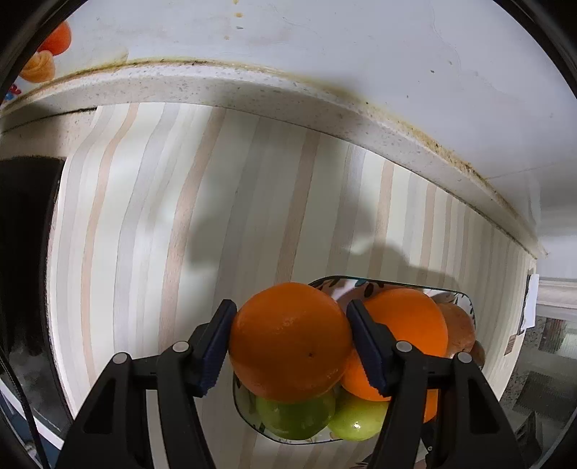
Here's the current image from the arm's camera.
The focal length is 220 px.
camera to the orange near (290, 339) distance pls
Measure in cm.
I'd estimate 8.2cm.
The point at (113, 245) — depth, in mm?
Roughly 132mm from the viewpoint.
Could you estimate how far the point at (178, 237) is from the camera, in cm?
Roughly 14.5cm.
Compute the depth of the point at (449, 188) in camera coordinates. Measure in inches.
8.0in from the camera.
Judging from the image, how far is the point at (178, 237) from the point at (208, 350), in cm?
Just about 9.9cm.
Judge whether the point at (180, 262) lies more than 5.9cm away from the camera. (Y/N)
Y
